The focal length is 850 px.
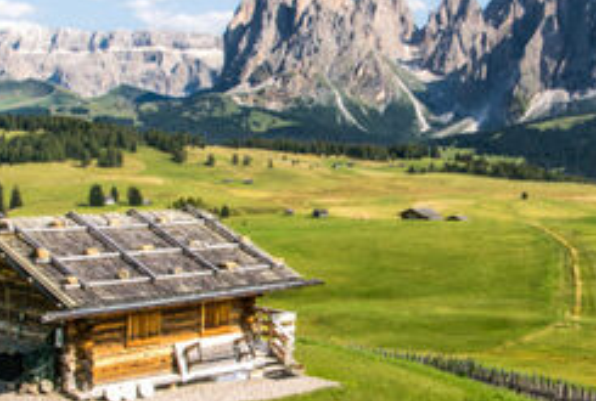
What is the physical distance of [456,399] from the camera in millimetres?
37274

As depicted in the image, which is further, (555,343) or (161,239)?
(555,343)

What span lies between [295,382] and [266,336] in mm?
3330

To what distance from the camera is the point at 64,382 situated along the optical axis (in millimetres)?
34299

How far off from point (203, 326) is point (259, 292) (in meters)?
3.02

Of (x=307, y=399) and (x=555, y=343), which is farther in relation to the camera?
(x=555, y=343)

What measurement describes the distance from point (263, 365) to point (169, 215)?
922 centimetres

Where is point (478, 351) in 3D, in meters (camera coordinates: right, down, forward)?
(14.55, 12.23, 69.33)

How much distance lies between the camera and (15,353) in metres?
36.3

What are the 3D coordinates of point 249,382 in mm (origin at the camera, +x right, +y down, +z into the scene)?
(-2201, 8251, 38768)

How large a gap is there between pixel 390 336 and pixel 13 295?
1699 inches

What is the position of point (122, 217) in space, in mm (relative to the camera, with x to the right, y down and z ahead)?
(-8513, 850, 41516)

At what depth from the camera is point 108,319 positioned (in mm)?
34909

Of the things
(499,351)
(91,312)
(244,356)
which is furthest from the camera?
(499,351)

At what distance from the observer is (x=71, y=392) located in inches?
1331

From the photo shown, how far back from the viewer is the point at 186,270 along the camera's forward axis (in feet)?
127

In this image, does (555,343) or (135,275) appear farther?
(555,343)

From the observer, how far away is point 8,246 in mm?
34964

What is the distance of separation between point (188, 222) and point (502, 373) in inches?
682

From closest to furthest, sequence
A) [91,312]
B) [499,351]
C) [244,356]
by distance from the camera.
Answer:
1. [91,312]
2. [244,356]
3. [499,351]

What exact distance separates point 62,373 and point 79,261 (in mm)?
4607

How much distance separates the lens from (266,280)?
40.5 metres

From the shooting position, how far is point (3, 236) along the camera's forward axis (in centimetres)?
3561
